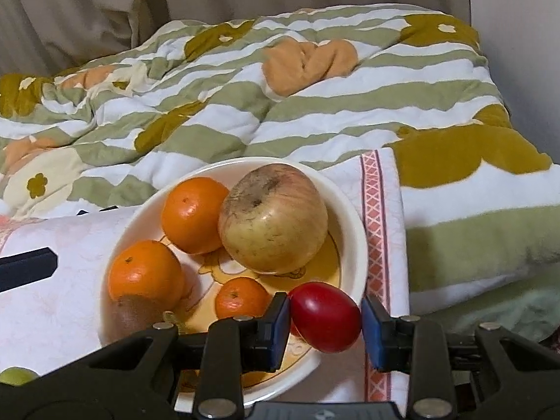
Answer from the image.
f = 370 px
Query: in the image, relative to the red oval fruit located at x=326, y=316, is the kiwi left or right? Answer in JSON.
Result: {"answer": "left"}
Query: Given a 2 centimeters finger opening, is the red oval fruit located at x=326, y=316 narrow enough? Answer in JSON.
Result: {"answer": false}
